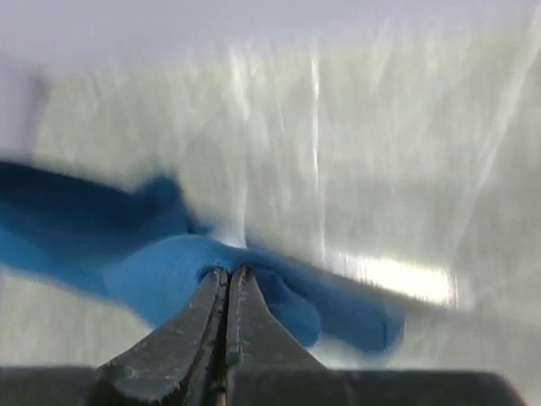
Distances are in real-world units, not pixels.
Q1. How far is the spot at pixel (209, 199) from the spot at pixel (446, 351)?
A1. 13.4 in

Q2. how far away is the spot at pixel (518, 294) from the spot at pixel (141, 137)
A2. 21.3 in

Q3. The spot at pixel (518, 294) vs the spot at pixel (141, 137), which is nearer the lens?
A3. The spot at pixel (518, 294)

